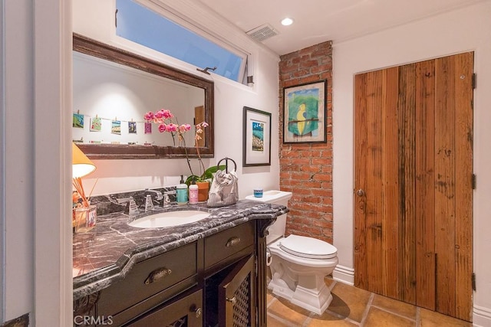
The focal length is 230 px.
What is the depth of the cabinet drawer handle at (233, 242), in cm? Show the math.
Endpoints: (225, 244), (240, 239)
Real size ≈ 8.0 cm
Size in the image = √((240 - 225)² + (244 - 239)²) = 16 px
Depth = focal length × real size / size in the image = 230 × 8.0 / 16 = 115.0 cm
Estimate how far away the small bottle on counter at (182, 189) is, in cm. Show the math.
Endpoints: (182, 175), (182, 203)
Real size ≈ 18.8 cm
Size in the image = 203 - 175 = 28 px
Depth = focal length × real size / size in the image = 230 × 18.8 / 28 = 154.4 cm
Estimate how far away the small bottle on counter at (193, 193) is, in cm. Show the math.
Endpoints: (193, 184), (193, 203)
Real size ≈ 13.1 cm
Size in the image = 203 - 184 = 19 px
Depth = focal length × real size / size in the image = 230 × 13.1 / 19 = 158.6 cm
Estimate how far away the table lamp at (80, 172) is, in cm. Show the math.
Endpoints: (72, 142), (87, 206)
Real size ≈ 28.7 cm
Size in the image = √((87 - 72)² + (206 - 142)²) = 66 px
Depth = focal length × real size / size in the image = 230 × 28.7 / 66 = 100.0 cm
